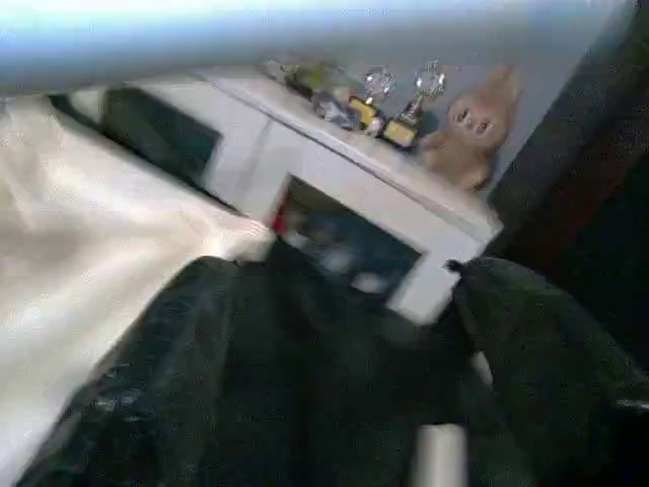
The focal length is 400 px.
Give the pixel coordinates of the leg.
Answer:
(304,36)

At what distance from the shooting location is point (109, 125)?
76.7cm
